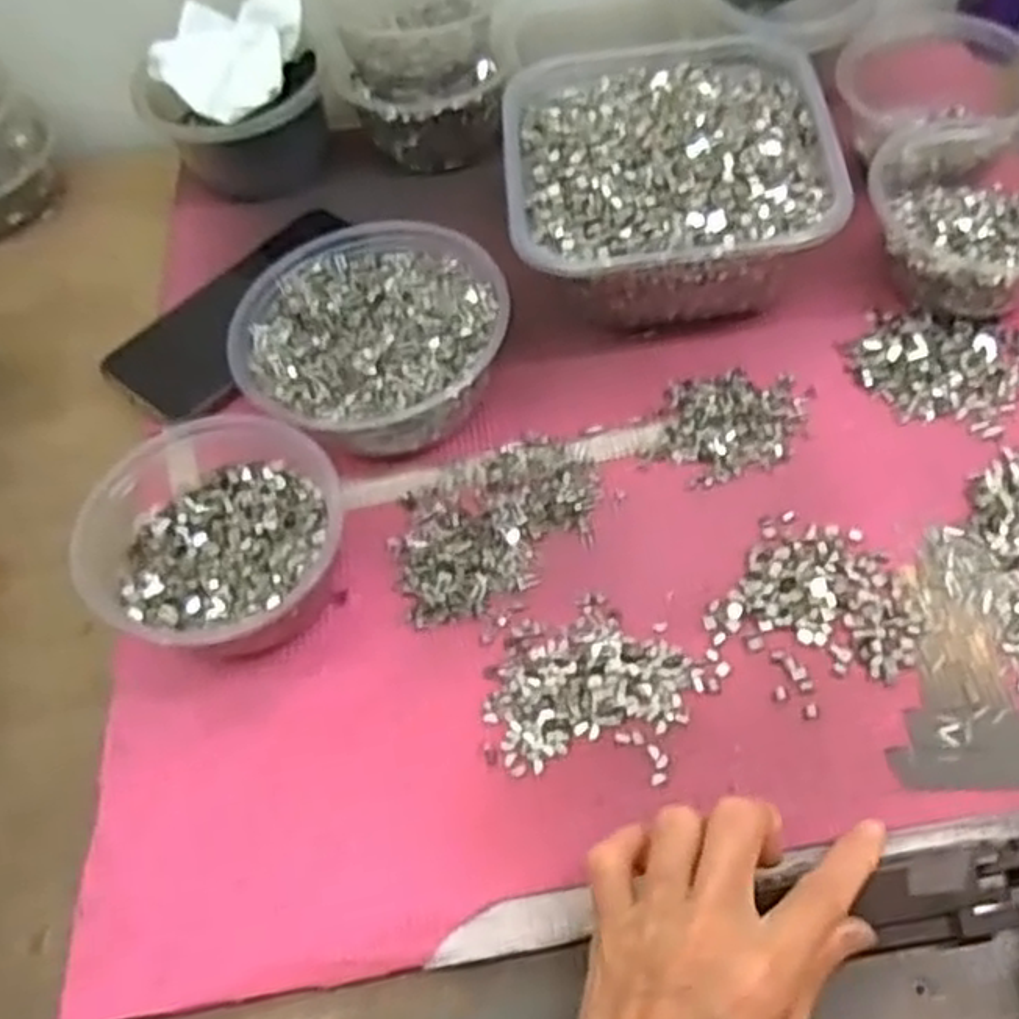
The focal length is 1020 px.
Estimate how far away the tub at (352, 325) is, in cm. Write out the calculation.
Opposite edges: (227, 334), (507, 332)
Actual span ≈ 14.7 cm
Span in the image = √((507 − 227)² + (334 − 332)²) = 280 px
Depth = focal length × actual span ÷ span in the image = 1020 × 14.7 ÷ 280 = 53.5 cm
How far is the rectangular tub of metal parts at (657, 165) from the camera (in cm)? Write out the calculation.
Opposite edges: (504, 181), (852, 183)
Actual span ≈ 19.5 cm
Span in the image = √((852 − 504)² + (183 − 181)²) = 348 px
Depth = focal length × actual span ÷ span in the image = 1020 × 19.5 ÷ 348 = 57.2 cm
